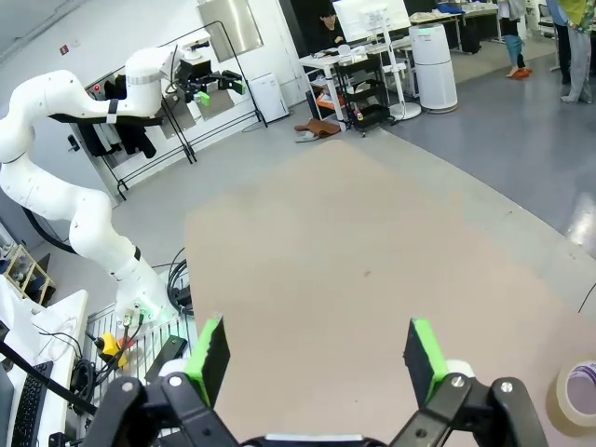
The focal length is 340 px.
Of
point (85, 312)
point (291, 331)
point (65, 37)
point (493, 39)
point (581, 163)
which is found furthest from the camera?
point (493, 39)

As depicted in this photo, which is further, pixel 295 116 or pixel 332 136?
pixel 295 116

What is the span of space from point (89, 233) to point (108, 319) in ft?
1.507

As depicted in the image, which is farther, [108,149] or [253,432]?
[108,149]

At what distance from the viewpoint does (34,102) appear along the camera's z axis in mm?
509

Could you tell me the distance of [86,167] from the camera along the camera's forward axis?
3.227 meters

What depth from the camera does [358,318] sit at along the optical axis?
1.815 ft

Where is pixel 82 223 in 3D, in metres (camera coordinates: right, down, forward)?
(-0.515, -0.021, 0.677)

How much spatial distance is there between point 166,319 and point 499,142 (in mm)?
2629

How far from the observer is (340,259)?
67.2cm

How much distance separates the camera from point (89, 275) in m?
2.703

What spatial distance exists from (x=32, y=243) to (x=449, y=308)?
514.8cm

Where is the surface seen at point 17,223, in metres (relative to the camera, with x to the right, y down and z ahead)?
(-3.919, -0.111, 3.441)

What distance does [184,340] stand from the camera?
32.25 inches

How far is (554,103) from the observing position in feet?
8.125

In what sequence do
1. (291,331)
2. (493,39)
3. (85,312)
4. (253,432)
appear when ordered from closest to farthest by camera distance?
(253,432) → (291,331) → (85,312) → (493,39)

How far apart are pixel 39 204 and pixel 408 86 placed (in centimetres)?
354.8

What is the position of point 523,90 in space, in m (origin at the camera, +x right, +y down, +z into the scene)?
(2.500, -1.565, 2.850)

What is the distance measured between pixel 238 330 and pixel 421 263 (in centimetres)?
36.9

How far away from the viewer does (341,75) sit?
272.4 cm

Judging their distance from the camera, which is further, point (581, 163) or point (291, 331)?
point (581, 163)

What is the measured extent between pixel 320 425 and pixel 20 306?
1013 millimetres

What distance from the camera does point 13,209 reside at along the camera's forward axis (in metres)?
3.343
